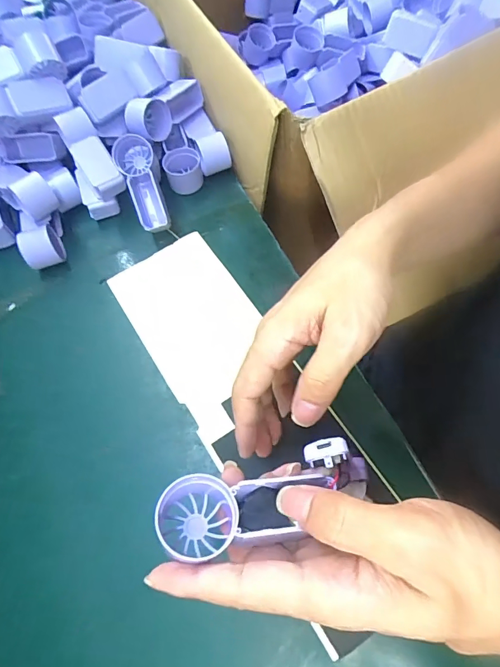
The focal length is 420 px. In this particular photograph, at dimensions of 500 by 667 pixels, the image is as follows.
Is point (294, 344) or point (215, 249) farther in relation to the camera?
point (215, 249)

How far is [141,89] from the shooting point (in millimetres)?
441

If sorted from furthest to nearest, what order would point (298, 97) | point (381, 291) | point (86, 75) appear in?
point (298, 97), point (86, 75), point (381, 291)

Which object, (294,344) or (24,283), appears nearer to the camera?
(294,344)

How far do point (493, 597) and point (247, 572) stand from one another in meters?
0.10

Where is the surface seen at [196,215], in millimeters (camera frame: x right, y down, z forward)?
(-59, -128, 453)

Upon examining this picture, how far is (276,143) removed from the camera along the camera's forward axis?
394 millimetres

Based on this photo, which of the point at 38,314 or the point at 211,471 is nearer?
the point at 211,471

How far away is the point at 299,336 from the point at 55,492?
24.9 cm

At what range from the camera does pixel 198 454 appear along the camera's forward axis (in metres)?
0.35

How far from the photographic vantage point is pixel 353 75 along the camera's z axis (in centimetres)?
50.7

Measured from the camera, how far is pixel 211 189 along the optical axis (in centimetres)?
46.3

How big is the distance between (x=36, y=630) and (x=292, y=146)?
452mm

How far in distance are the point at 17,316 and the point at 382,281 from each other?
1.174 feet

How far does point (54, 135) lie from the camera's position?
0.44 m

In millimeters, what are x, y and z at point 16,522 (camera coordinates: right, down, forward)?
(-190, 154, 339)

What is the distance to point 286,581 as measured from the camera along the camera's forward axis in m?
0.18

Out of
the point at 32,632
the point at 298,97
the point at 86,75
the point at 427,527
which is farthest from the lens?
the point at 298,97

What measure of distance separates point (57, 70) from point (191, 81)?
0.14m

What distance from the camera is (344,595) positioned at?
6.91 inches

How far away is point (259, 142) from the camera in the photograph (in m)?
0.41

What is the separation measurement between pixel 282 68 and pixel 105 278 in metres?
0.40

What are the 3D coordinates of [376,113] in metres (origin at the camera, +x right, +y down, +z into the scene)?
(0.109, -0.191, 0.361)
